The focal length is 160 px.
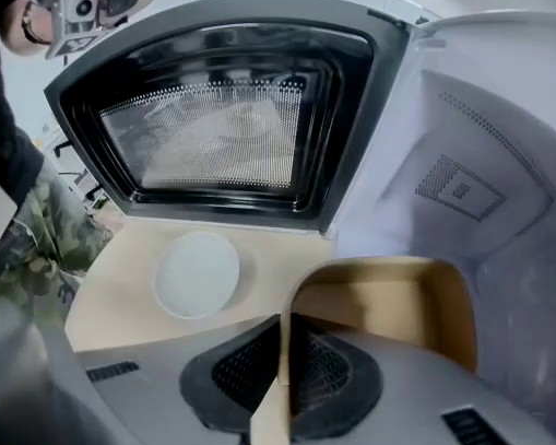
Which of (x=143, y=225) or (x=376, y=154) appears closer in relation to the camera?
(x=376, y=154)

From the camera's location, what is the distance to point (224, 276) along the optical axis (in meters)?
0.21

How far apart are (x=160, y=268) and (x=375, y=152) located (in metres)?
0.29

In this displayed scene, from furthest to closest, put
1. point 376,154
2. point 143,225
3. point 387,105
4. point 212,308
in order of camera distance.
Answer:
point 143,225 > point 212,308 > point 376,154 > point 387,105

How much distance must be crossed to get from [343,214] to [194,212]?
0.23 meters

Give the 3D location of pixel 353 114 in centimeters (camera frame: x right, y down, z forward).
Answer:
(6.4, -9.5, 12.4)

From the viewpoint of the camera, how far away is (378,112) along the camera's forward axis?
0.11 metres

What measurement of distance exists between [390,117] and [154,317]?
38.2 cm

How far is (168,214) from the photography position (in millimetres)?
269

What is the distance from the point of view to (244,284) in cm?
22.9

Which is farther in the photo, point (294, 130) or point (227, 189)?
point (227, 189)

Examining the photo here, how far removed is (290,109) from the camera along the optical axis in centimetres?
14.7

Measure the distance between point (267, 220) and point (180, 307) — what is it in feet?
0.57

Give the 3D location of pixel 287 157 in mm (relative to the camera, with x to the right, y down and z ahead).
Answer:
(11, -75, 188)

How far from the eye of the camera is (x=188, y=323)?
198 millimetres

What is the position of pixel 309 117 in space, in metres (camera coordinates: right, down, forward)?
(0.030, -0.104, 0.149)

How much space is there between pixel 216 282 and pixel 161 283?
77 millimetres

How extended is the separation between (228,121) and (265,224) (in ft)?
0.50

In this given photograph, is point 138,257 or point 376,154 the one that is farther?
point 138,257

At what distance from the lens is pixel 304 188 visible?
0.710 ft

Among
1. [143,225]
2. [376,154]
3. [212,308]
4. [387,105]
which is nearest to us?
[387,105]

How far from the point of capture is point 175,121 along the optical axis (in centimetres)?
16.6

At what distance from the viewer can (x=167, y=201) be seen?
0.805ft
